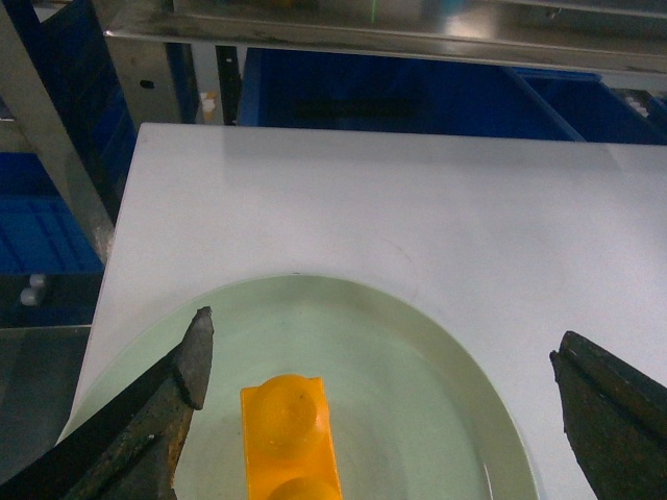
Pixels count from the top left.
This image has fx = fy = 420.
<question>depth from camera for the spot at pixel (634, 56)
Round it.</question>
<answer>Approximately 10 inches.</answer>
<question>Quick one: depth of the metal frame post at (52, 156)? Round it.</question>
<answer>Approximately 15 inches.</answer>
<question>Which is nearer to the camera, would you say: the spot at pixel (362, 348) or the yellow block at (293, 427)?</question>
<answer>The yellow block at (293, 427).</answer>
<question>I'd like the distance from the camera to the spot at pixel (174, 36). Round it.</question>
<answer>Approximately 8 inches.</answer>
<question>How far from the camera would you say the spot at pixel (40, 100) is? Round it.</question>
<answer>Approximately 13 inches.</answer>
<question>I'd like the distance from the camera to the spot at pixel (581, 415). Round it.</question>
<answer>Approximately 4 inches.</answer>
